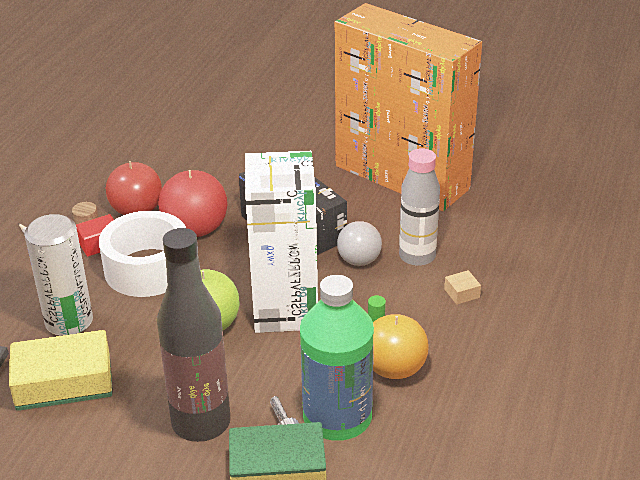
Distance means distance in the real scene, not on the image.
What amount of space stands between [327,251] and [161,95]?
1.471ft

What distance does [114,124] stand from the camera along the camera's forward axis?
61.52 inches

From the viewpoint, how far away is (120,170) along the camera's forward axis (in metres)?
1.36

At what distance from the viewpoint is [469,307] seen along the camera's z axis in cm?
124.0

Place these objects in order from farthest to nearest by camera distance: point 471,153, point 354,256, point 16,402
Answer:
point 471,153
point 354,256
point 16,402

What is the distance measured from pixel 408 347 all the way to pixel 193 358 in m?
0.23

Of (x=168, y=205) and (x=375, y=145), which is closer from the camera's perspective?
(x=168, y=205)

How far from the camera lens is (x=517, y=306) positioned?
4.069 feet

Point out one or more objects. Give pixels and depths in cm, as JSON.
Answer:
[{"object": "ball", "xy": [359, 243], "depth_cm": 126.7}]

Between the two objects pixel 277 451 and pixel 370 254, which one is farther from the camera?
pixel 370 254

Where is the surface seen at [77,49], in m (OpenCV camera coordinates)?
(-0.384, -0.302, 1.743)

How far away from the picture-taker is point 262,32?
70.07 inches

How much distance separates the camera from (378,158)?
4.627ft

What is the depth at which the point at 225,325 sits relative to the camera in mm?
1188

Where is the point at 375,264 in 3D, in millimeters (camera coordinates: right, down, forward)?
(66, 29, 1304)

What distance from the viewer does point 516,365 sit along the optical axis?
3.824ft

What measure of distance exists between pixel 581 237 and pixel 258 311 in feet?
1.38

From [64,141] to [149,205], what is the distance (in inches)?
9.47
